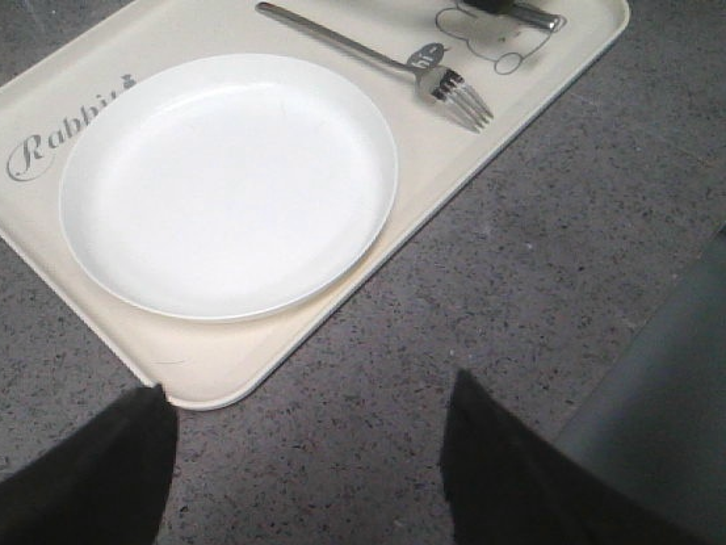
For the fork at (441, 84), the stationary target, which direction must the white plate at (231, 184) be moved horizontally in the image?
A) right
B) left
A)
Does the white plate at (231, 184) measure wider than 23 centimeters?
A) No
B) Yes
A)
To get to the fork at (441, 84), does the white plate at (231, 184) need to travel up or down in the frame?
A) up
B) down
A)
